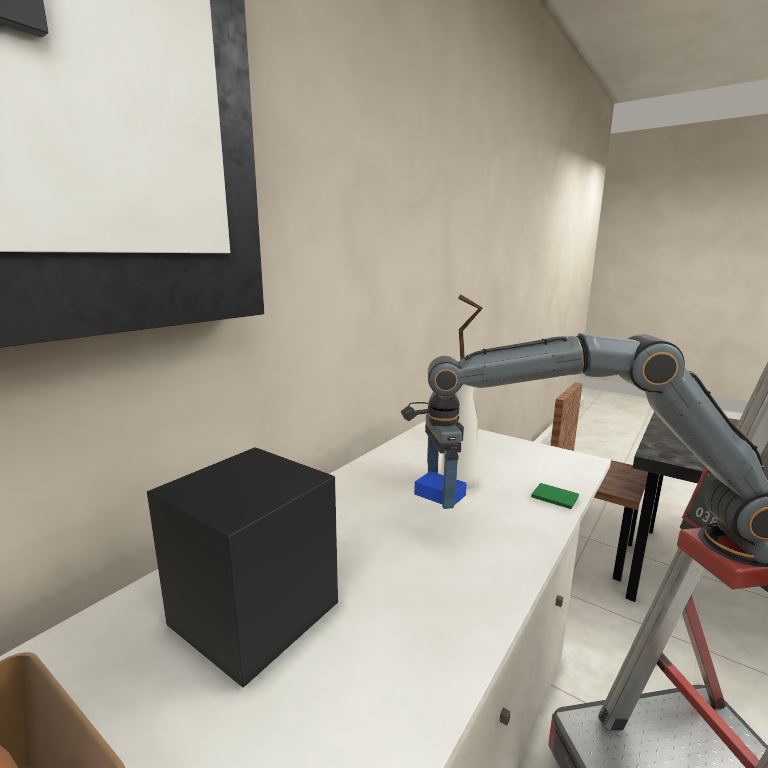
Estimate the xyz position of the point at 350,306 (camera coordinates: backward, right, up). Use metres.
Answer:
(-1.666, -0.122, 0.281)

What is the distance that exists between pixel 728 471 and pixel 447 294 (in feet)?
4.911

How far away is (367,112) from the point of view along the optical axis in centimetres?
157.1

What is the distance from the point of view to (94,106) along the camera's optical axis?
78.3 cm

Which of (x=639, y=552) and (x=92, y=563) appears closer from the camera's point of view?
(x=92, y=563)

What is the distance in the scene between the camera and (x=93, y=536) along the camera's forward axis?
105.2cm

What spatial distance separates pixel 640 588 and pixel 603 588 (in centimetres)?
18.6

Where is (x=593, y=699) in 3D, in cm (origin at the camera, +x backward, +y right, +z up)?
(-172.0, 78.5, -118.2)

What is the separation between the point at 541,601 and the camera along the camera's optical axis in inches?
53.70

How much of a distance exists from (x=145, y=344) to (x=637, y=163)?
610.3cm

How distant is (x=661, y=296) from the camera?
5.534 metres

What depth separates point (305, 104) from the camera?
4.420ft

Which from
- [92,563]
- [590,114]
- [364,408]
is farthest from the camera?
[590,114]

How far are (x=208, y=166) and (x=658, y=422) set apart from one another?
94.72 inches

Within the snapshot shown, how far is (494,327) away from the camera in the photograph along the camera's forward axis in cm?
282.3

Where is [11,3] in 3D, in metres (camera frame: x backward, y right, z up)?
(-0.658, -0.534, 0.546)

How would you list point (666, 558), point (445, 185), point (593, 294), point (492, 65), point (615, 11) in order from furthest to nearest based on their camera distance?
point (593, 294) → point (615, 11) → point (666, 558) → point (492, 65) → point (445, 185)

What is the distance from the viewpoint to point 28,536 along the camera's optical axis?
945mm

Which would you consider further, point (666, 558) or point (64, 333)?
point (666, 558)

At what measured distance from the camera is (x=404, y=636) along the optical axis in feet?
2.951

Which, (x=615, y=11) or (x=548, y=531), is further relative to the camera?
(x=615, y=11)

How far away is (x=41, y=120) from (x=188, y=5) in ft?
1.262

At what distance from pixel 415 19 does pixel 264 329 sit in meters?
1.324
